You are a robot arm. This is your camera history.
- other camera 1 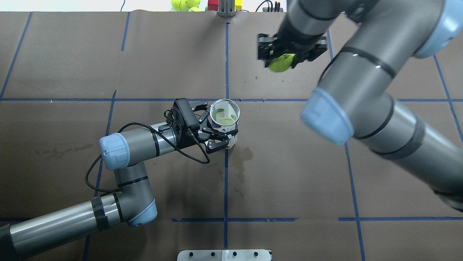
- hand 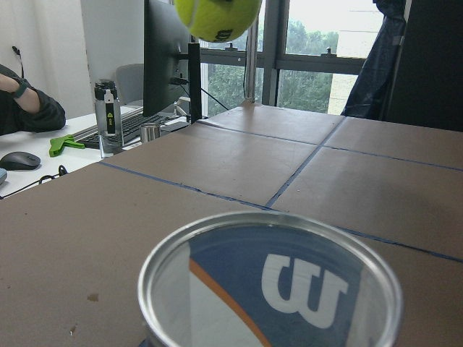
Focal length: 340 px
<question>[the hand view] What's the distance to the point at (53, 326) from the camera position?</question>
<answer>335 mm</answer>
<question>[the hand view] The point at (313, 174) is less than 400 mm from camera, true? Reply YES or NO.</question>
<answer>NO</answer>
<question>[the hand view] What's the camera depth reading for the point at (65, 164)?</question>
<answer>986 mm</answer>
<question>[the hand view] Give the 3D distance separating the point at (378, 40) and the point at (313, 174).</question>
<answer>1751 mm</answer>
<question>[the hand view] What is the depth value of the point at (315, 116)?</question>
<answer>1215 mm</answer>
